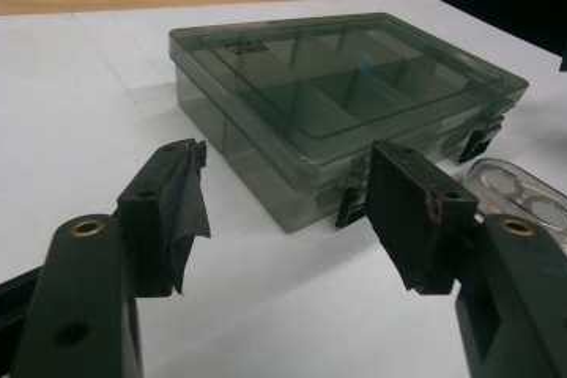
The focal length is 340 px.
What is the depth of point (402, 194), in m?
0.092
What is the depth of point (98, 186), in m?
0.169
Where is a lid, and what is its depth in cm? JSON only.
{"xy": [511, 191], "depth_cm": 19.4}
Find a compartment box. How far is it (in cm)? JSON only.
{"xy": [300, 88], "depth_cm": 18.2}
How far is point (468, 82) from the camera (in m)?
0.223
